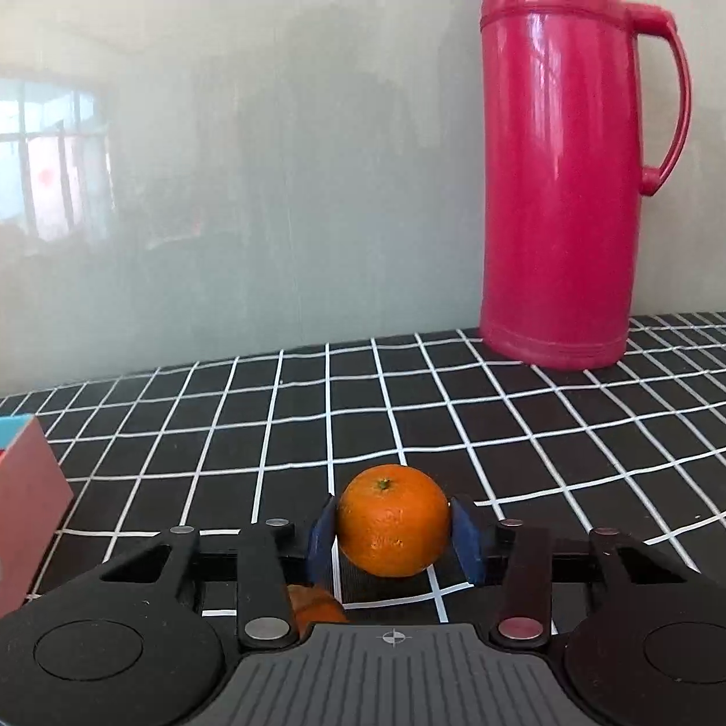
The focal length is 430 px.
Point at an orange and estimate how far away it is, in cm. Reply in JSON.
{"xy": [393, 512], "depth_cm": 12.9}
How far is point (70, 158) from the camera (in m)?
0.269
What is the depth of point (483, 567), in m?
0.095
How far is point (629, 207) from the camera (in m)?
0.265
